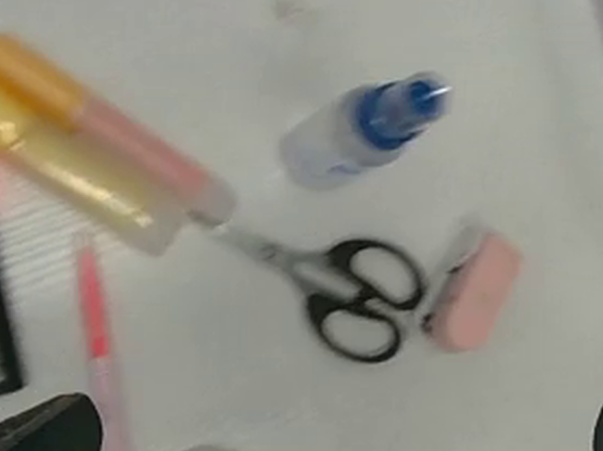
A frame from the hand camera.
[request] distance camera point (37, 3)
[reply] 37.7 centimeters
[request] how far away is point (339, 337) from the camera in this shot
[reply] 40.2 centimeters
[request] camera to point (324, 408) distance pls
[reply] 39.8 centimeters
